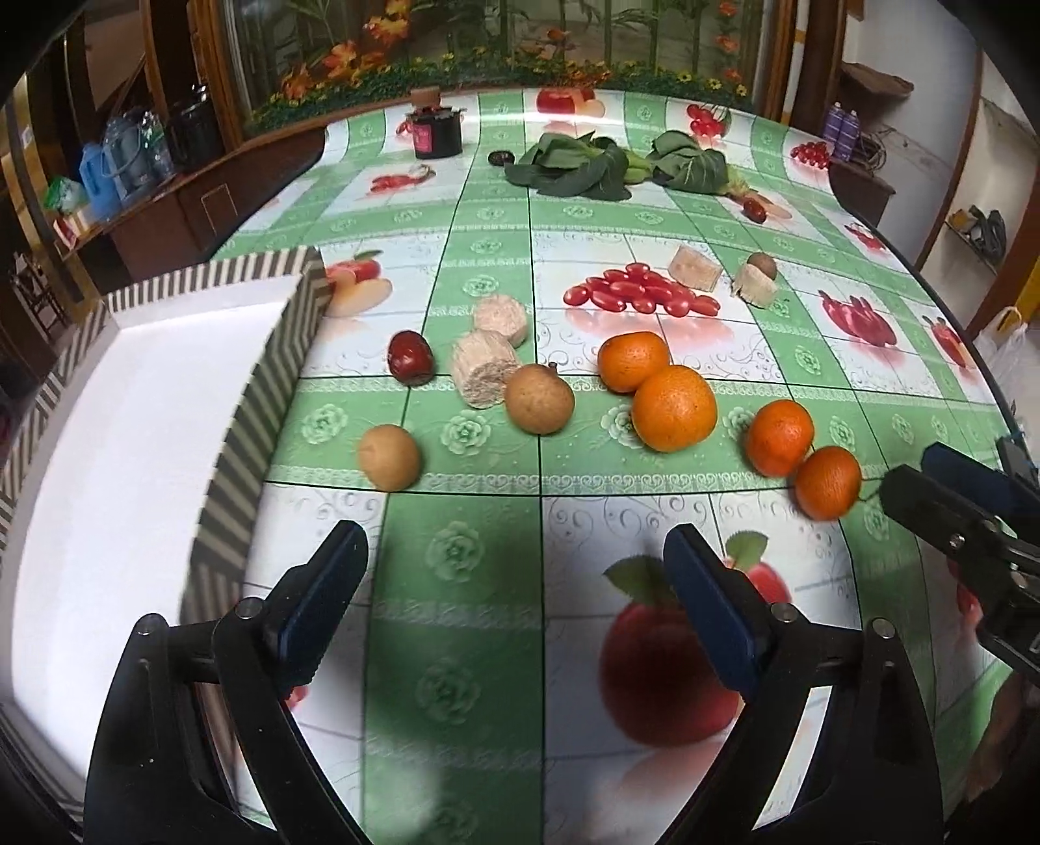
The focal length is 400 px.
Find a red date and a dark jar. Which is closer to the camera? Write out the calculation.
Red date: at (410, 355), depth ≈ 17.0 cm
Dark jar: at (437, 132), depth ≈ 35.7 cm
Depths: 17.0 < 35.7
Answer: red date
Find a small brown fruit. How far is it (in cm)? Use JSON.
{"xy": [759, 265], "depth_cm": 21.9}
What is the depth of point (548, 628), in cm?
11.8
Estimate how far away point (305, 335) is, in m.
0.189
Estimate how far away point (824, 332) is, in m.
0.209
